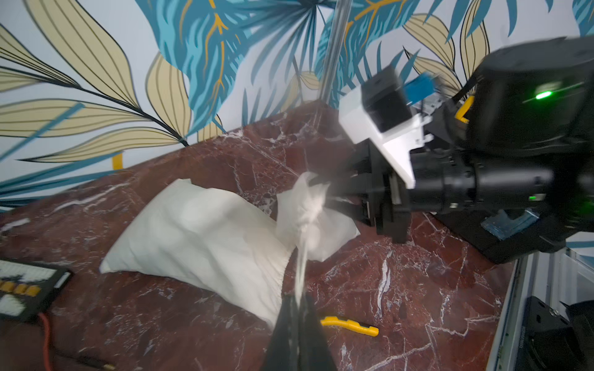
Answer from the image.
(1) please estimate depth for point 226,240
(1) 30.7 centimeters
(2) 66.8 centimeters
Solution: (1) 30.7 centimeters
(2) So how far away from us is point 283,275 in this picture?
(1) 34.8 centimeters
(2) 18.5 centimeters
Solution: (1) 34.8 centimeters
(3) Out of point 256,268 and point 279,190, which is closer in?
(1) point 279,190
(2) point 256,268
Solution: (2) point 256,268
(4) Estimate depth: point 225,331.
(1) 19.5 centimeters
(2) 31.2 centimeters
Solution: (2) 31.2 centimeters
(5) Give me the range from the camera to point 91,132.
(1) 39.6 centimeters
(2) 26.8 centimeters
Solution: (1) 39.6 centimeters
(6) Find out if point 508,219 is farther than 20 centimeters from the camera
(1) No
(2) Yes
Solution: (2) Yes
